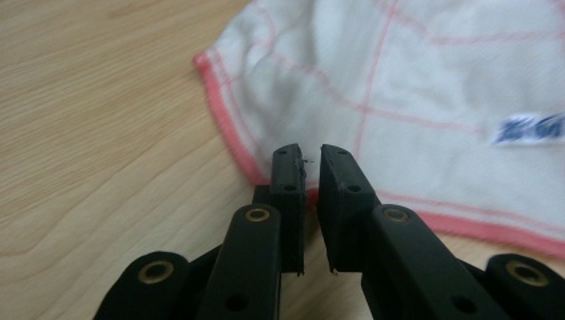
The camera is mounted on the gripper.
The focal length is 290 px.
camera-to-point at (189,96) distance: 13.9 centimeters
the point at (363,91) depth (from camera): 12.3 centimeters
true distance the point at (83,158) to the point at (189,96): 5.3 centimeters
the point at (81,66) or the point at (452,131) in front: the point at (452,131)
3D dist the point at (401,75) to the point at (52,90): 16.9 centimeters
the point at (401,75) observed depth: 13.3 centimeters
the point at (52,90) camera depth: 14.2 centimeters
